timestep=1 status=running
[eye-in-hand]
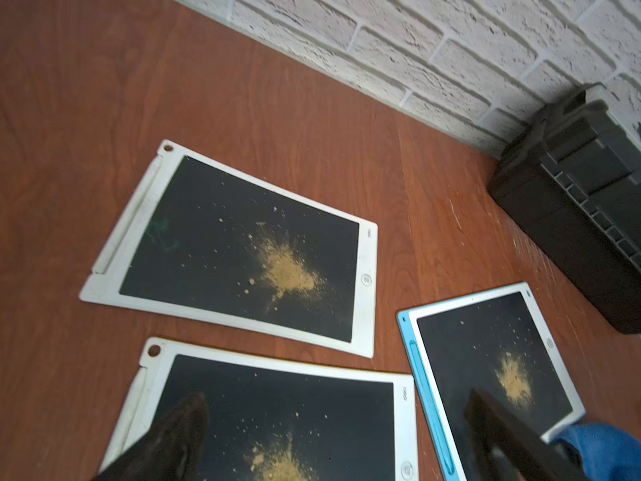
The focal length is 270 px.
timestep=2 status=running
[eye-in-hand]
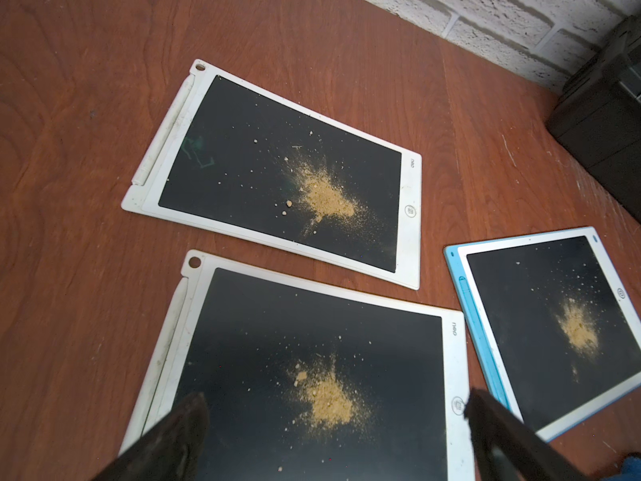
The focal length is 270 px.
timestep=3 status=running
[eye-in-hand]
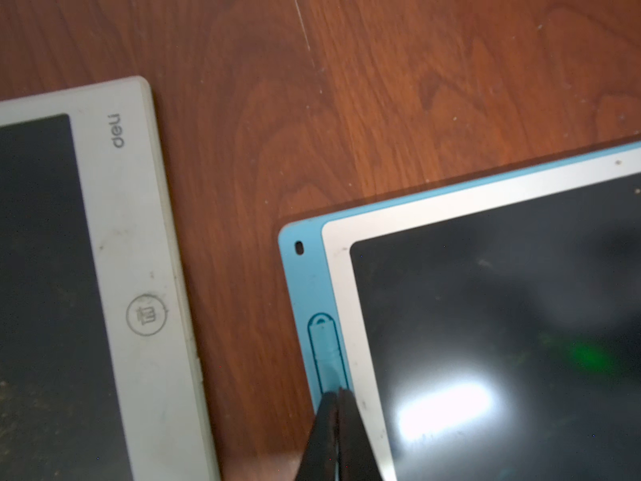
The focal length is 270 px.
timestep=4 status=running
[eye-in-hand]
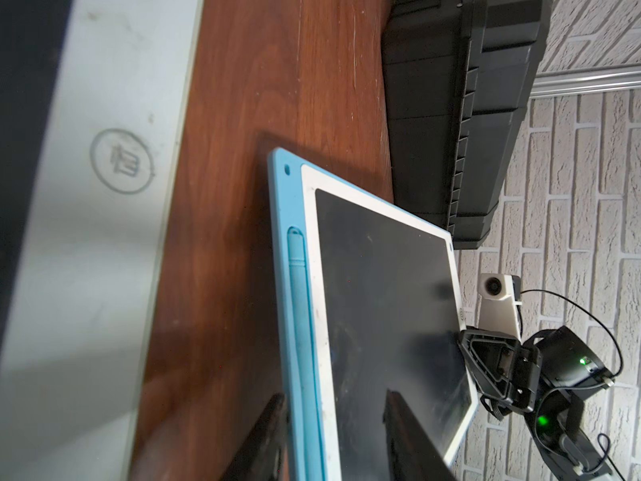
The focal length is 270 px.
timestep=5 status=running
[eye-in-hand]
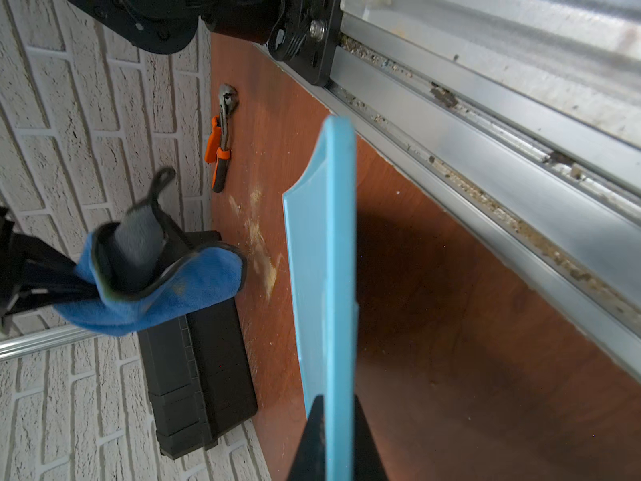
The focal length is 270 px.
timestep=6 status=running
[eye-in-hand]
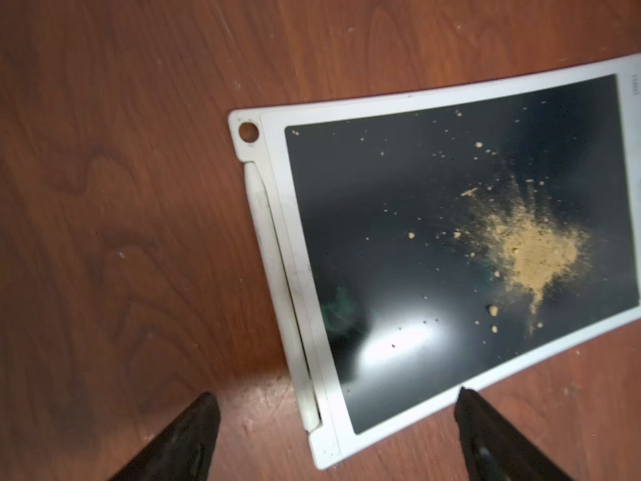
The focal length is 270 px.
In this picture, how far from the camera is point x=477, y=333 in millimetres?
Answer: 143 mm.
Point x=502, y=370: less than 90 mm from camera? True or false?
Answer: False.
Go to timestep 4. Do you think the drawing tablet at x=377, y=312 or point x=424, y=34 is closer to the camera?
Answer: The drawing tablet at x=377, y=312.
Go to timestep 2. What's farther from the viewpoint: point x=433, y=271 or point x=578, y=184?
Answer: Point x=578, y=184.
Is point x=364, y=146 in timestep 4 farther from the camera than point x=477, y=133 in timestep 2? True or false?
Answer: False.
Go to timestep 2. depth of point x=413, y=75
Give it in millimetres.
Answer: 368 mm.
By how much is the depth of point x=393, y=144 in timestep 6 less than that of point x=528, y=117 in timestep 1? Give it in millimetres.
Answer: 391 mm.
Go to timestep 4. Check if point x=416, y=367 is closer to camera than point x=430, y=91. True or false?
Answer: True.
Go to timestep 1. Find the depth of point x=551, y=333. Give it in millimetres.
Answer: 403 mm.
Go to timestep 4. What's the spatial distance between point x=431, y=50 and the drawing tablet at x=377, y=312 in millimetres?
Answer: 300 mm.
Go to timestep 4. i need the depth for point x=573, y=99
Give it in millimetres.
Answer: 585 mm.
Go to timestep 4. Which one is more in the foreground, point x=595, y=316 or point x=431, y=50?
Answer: Point x=431, y=50.
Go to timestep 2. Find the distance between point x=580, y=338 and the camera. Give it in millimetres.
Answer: 285 mm.
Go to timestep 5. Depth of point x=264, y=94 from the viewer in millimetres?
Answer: 339 mm.
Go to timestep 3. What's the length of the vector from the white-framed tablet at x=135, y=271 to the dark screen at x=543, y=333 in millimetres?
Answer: 150 mm.
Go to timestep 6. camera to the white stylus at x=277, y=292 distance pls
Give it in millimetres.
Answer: 126 mm.
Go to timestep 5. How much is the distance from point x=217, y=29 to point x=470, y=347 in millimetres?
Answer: 298 mm.
